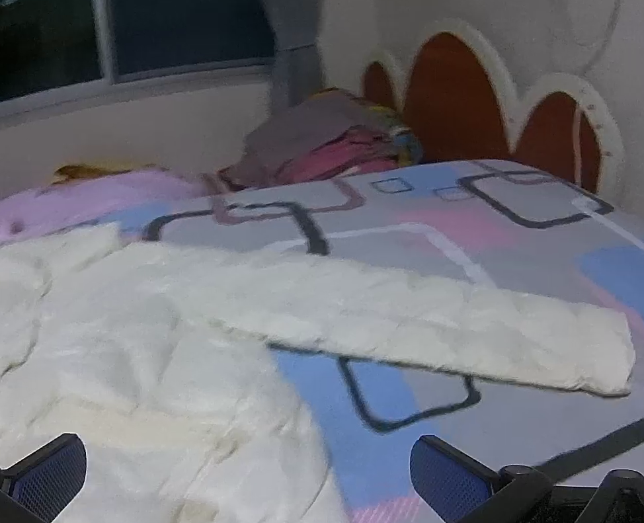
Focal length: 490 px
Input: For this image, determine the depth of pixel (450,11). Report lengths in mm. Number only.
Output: 1588
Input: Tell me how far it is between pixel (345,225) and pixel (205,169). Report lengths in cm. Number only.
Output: 153.0
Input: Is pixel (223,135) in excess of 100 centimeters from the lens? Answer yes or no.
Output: yes
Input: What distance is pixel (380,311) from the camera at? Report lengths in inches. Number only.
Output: 20.3
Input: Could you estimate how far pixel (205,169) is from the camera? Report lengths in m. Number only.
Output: 2.140
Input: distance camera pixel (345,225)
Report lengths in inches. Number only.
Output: 29.7
